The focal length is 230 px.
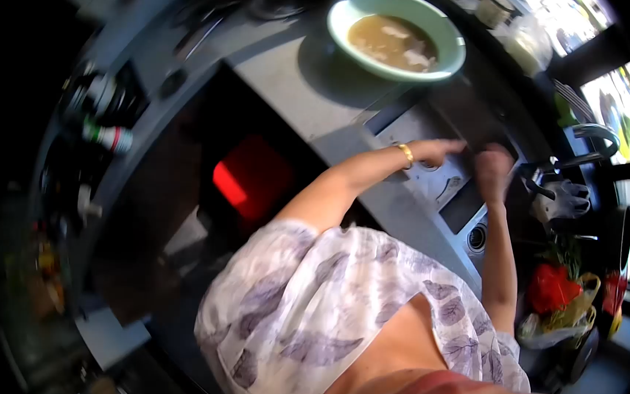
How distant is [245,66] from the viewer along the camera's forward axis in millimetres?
576

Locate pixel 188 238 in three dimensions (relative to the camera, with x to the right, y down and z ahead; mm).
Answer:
(-854, 262, 1347)

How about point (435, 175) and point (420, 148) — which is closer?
point (420, 148)

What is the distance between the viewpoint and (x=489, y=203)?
0.36m

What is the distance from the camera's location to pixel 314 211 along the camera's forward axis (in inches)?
11.24

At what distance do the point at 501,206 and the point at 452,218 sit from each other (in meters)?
0.32

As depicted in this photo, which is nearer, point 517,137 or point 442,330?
point 442,330

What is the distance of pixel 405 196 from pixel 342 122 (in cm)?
23.2

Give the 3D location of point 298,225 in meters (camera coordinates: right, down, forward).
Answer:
(-0.018, 0.031, 0.253)

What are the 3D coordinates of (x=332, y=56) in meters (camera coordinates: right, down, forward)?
(0.045, -0.401, 0.558)

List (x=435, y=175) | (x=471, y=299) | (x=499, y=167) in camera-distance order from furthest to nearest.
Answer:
(x=435, y=175) > (x=499, y=167) > (x=471, y=299)

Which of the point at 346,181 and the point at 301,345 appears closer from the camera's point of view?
the point at 301,345

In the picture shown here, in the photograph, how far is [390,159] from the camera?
0.38 metres

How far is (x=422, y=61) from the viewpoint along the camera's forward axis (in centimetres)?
48.8

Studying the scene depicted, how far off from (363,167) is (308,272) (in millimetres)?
220

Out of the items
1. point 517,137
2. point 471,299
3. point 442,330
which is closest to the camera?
point 442,330

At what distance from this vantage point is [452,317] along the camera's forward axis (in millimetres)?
193

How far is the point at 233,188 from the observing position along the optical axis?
85.5cm

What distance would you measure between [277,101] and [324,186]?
350 mm

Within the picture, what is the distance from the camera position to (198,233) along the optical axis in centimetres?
135.8

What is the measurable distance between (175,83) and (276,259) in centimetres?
73.4

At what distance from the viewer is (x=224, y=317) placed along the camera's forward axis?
0.475 ft

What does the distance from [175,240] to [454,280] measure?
159.6 centimetres
